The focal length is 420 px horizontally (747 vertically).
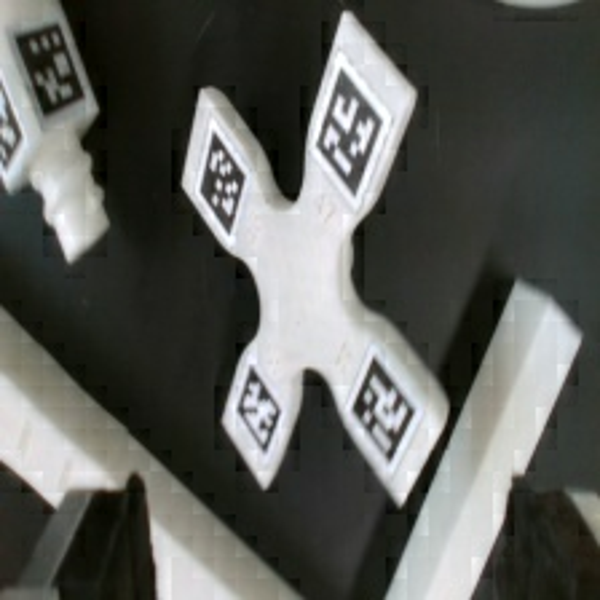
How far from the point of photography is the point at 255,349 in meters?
0.200

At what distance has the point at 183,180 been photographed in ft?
0.666

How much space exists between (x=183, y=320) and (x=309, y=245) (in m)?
0.081

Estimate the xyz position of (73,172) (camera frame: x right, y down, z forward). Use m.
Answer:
(-0.100, -0.030, 0.184)

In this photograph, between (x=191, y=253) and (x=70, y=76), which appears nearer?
(x=70, y=76)

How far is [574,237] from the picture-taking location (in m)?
0.224

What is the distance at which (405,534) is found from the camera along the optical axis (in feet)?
0.789

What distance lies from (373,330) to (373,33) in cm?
8.9

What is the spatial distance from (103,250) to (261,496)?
0.361ft

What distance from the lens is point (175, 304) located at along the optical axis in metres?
0.219

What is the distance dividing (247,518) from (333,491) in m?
0.048

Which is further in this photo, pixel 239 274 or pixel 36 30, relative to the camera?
pixel 239 274

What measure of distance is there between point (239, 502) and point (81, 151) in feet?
0.416

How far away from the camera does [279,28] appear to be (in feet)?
0.675

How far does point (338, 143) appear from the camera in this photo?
0.161m

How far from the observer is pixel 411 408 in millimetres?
167

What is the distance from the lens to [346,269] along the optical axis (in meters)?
0.177

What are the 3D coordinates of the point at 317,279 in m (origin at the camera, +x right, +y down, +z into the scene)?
(0.005, -0.004, 0.177)

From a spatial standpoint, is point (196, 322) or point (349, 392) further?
point (196, 322)

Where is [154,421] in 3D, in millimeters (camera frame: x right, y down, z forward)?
(-80, 38, 227)

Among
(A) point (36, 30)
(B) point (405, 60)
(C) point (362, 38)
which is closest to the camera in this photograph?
(C) point (362, 38)

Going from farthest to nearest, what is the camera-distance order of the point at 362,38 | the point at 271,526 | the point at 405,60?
1. the point at 271,526
2. the point at 405,60
3. the point at 362,38

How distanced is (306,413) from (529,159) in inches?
5.40
